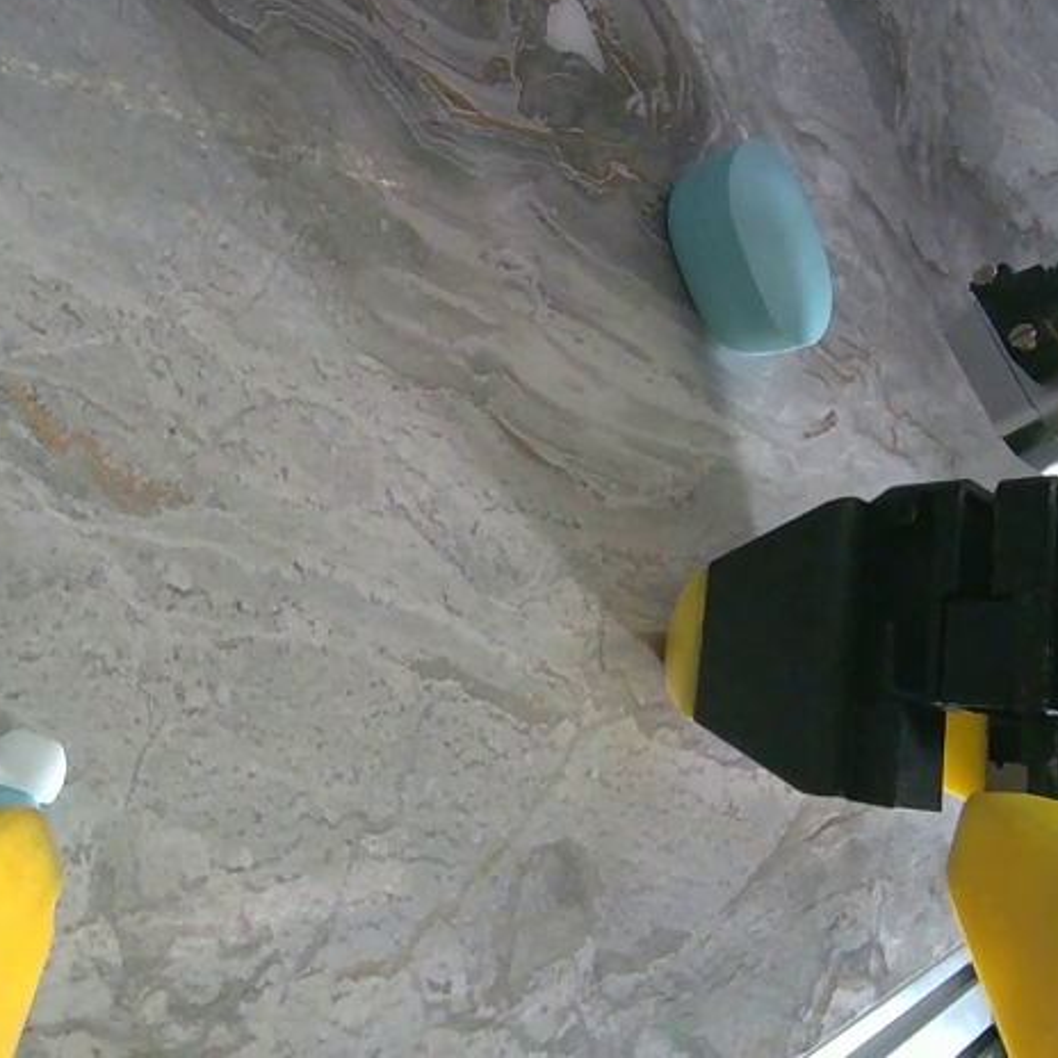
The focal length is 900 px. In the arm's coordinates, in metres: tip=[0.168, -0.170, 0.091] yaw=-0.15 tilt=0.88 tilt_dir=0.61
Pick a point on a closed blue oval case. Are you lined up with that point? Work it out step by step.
Closed blue oval case: at (751, 247)
Where the gripper would land if lowered straight down: (186, 753)
Offset right in the picture ≈ 0.137 m
Offset up in the picture ≈ 0.120 m
Picture right, in the arm's axes = (cos(yaw), sin(yaw)) = (cos(-0.15), sin(-0.15)) = (0.989, -0.149)
Picture up, in the arm's axes = (-sin(yaw), cos(yaw)) = (0.149, 0.989)
Move = offset right × picture right + offset up × picture up = 0.137 × (0.989, -0.149) + 0.120 × (0.149, 0.989) = (0.153, 0.098) m
New position = tip + move = (0.168, -0.170) + (0.153, 0.098) = (0.321, -0.072) m
Distance to move = √(0.153² + 0.098²) = 0.182 m
Lined up (within 0.02 m)? 0.182 ≥ 0.02, so no
